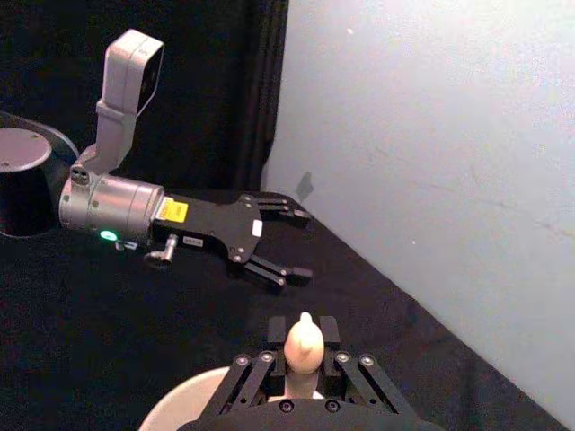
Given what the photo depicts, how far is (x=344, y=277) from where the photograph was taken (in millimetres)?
545

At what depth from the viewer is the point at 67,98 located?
30.41 inches

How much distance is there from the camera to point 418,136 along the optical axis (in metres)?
0.514

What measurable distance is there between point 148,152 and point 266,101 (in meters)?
0.322

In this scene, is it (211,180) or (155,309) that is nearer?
(155,309)

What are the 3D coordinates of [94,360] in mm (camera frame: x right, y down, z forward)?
(-175, 133, 322)

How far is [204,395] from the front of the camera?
0.795 feet

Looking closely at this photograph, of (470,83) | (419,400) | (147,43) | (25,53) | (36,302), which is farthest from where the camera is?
(25,53)

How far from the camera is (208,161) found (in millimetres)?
954

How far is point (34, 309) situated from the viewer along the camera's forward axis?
366 millimetres

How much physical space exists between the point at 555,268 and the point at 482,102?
0.205 m

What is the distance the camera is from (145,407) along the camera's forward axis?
0.288m

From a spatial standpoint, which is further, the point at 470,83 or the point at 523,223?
the point at 470,83

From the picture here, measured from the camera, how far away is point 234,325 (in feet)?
1.314

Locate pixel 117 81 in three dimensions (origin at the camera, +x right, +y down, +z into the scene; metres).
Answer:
(-0.104, -0.083, 0.218)

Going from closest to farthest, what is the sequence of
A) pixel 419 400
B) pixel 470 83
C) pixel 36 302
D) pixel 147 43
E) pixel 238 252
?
pixel 147 43 → pixel 238 252 → pixel 419 400 → pixel 36 302 → pixel 470 83

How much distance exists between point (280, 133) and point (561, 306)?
69.6cm

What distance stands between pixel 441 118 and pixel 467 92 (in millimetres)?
45

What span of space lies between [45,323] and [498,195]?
0.510 m

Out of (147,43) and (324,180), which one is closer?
(147,43)

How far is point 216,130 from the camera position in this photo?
0.930m

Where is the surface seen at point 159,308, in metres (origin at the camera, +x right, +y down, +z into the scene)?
(-0.144, 0.106, 0.404)

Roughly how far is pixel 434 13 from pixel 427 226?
29.4 centimetres
